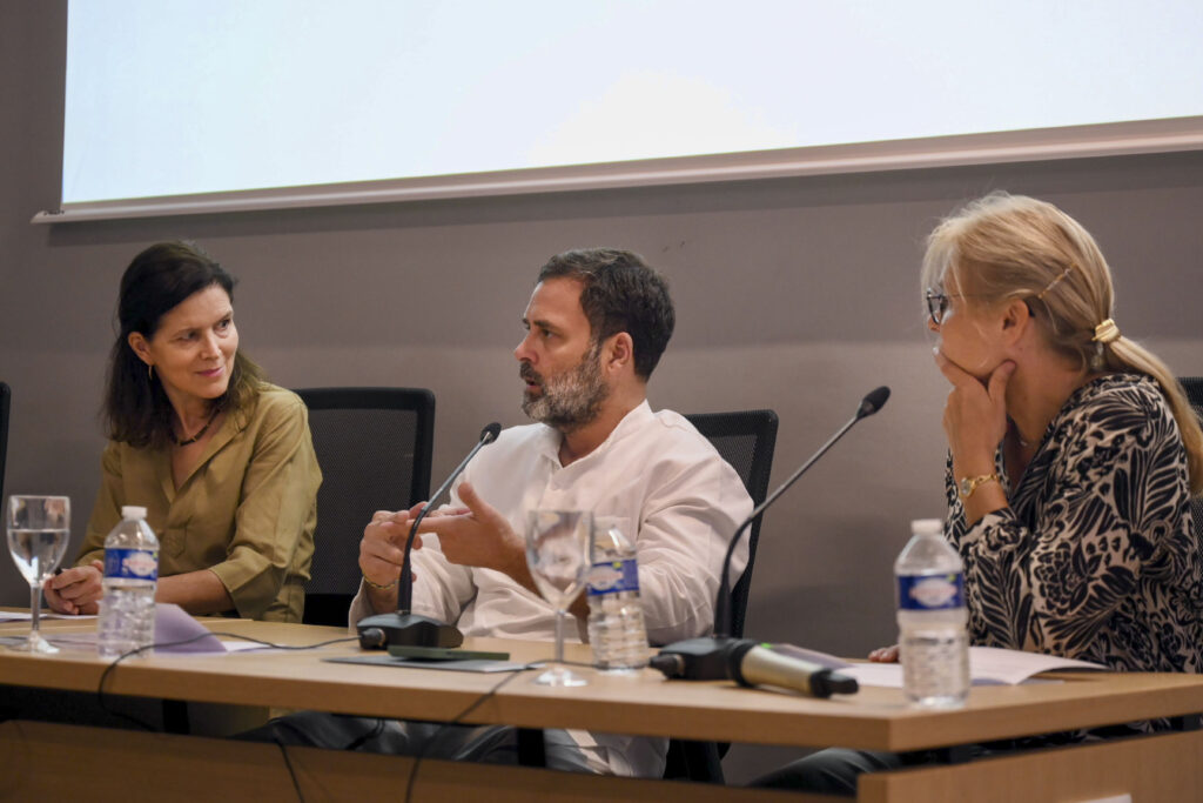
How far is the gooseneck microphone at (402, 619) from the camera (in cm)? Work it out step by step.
Opposite edges: (491, 423), (448, 649)
Actual size parallel to the image plane ≈ 27.7 cm
Size in pixels = √((491 − 448)² + (649 − 423)²) = 230 px
Focal length ≈ 3260 px
Distance = focal length × actual size / size in pixels = 3260 × 27.7 / 230 = 392.6 cm
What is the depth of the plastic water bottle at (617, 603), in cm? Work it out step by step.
Opposite edges: (601, 517), (621, 671)
Actual size parallel to the image plane ≈ 17.8 cm
Size in pixels = √((621 − 601)² + (671 − 517)²) = 155 px
Distance = focal length × actual size / size in pixels = 3260 × 17.8 / 155 = 374.4 cm
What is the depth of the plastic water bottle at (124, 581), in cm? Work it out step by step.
Opposite edges: (133, 506), (124, 655)
Actual size parallel to the image plane ≈ 17.5 cm
Size in pixels = √((133 − 124)² + (655 − 506)²) = 149 px
Distance = focal length × actual size / size in pixels = 3260 × 17.5 / 149 = 382.9 cm
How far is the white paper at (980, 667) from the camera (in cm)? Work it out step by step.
Opposite edges: (844, 670), (1104, 667)
Actual size parallel to the image plane ≈ 29.4 cm
Size in pixels = √((1104 − 844)² + (670 − 667)²) = 260 px
Distance = focal length × actual size / size in pixels = 3260 × 29.4 / 260 = 368.6 cm
